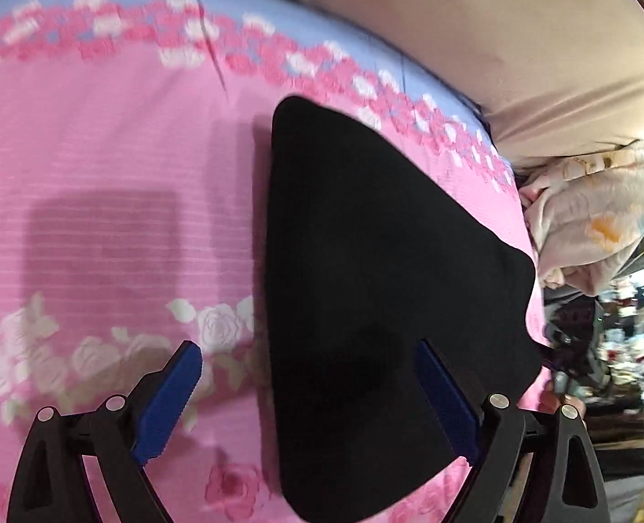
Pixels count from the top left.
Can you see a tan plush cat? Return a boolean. false
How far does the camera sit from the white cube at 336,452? no white cube visible
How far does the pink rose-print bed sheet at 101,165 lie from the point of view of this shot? around 0.111 meters
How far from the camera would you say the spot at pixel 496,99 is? around 0.413 meters
